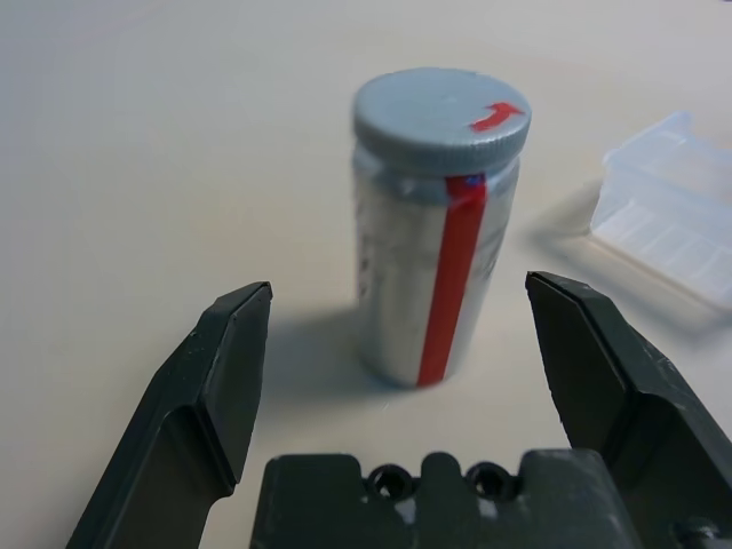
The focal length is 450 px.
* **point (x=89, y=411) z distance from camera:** 6.7in
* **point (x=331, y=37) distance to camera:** 18.8in
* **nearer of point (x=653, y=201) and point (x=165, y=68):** point (x=653, y=201)
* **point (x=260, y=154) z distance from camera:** 12.1in
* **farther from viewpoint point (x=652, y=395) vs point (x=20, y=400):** point (x=20, y=400)
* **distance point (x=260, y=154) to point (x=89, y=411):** 7.7in
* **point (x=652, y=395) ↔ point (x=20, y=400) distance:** 8.2in
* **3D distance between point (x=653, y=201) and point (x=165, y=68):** 16.1in
